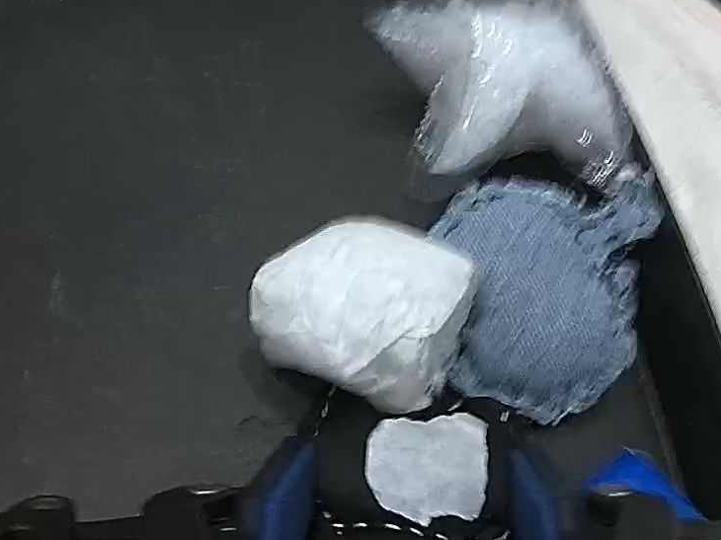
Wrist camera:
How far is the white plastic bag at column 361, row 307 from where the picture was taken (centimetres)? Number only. 15.6
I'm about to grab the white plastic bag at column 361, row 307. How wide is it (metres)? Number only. 0.046
